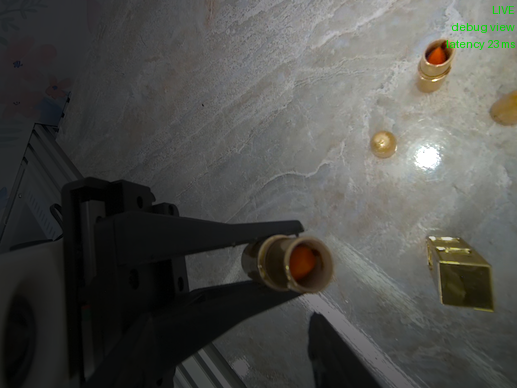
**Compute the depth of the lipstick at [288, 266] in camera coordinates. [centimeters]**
8.8 cm.

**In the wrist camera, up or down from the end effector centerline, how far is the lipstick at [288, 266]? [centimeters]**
2.2 cm up.

